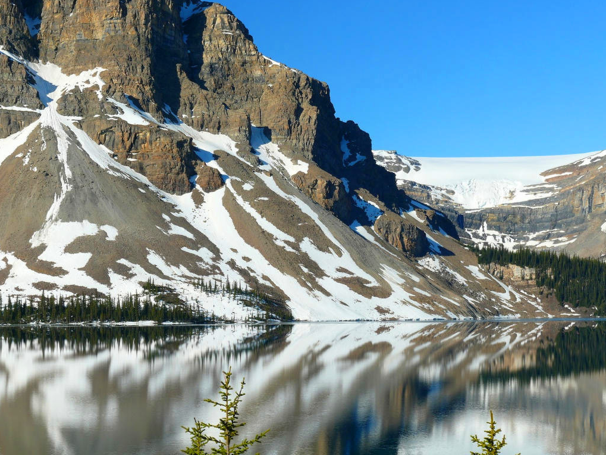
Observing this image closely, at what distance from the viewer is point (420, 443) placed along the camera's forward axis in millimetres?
73177

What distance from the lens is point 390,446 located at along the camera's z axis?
71.1 m

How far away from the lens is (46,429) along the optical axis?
72.8m

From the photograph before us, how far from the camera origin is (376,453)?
6809 centimetres

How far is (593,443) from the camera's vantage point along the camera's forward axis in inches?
3017

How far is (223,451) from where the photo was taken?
27.8 metres
